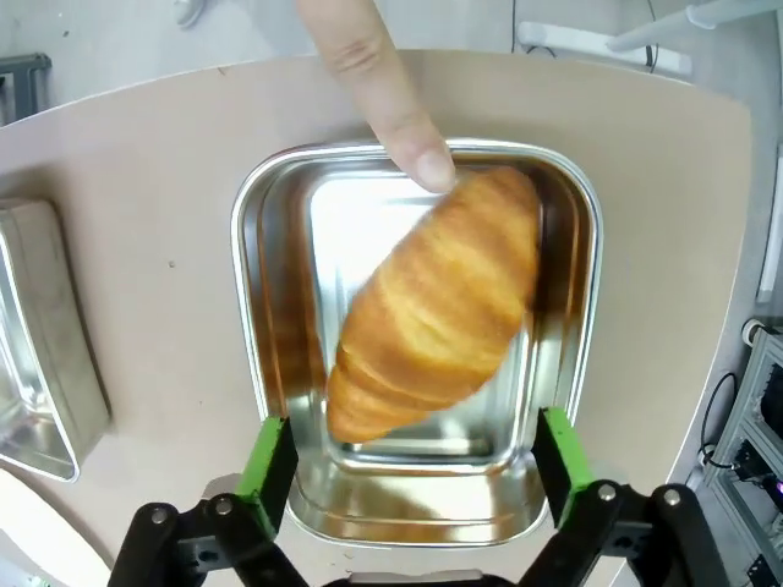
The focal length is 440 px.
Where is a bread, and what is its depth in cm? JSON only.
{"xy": [436, 317], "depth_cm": 13.8}
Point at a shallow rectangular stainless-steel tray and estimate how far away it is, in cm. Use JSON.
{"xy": [322, 213], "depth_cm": 19.1}
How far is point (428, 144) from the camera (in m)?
0.12
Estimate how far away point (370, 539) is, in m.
0.20
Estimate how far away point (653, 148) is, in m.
0.17
